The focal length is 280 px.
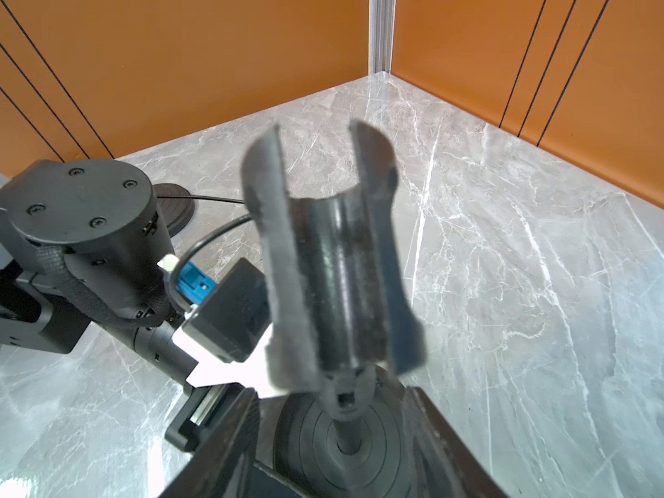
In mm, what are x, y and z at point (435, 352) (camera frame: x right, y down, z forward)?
(91, 84, 247)

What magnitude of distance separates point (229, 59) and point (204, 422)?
0.587 meters

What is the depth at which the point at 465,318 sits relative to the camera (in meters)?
0.264

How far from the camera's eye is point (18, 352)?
0.280 meters

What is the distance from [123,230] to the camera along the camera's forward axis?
133mm

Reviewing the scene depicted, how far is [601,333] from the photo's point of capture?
245 mm

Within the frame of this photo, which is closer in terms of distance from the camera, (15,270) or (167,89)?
(15,270)

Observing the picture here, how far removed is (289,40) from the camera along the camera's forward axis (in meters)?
0.567

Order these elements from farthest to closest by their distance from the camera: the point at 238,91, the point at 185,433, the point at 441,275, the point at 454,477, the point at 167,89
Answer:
the point at 238,91, the point at 167,89, the point at 441,275, the point at 185,433, the point at 454,477

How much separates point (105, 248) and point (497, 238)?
35.1 cm

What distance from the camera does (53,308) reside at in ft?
0.566

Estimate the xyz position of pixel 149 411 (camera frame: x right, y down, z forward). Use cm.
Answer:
(-15.3, 12.7, 23.7)

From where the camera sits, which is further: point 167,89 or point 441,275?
point 167,89

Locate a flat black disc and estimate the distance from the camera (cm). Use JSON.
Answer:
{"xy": [175, 206], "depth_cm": 37.5}

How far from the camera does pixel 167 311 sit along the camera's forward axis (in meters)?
0.176

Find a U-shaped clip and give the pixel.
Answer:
(331, 258)

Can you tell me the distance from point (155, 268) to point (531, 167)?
0.464 m

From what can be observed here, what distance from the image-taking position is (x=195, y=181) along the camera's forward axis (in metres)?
0.437

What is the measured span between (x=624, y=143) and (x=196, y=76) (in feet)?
2.247
